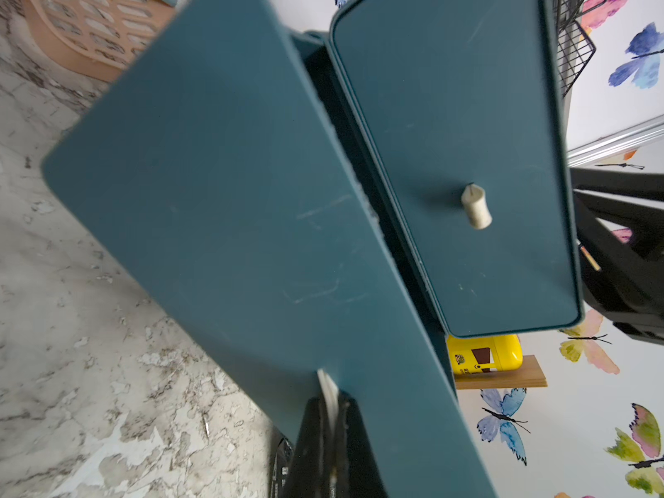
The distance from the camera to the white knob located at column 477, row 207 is 122mm.
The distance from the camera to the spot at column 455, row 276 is 162mm.
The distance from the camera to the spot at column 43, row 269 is 137mm.
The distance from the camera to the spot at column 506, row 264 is 150mm.
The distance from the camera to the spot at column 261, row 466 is 216mm.
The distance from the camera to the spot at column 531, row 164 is 122mm.
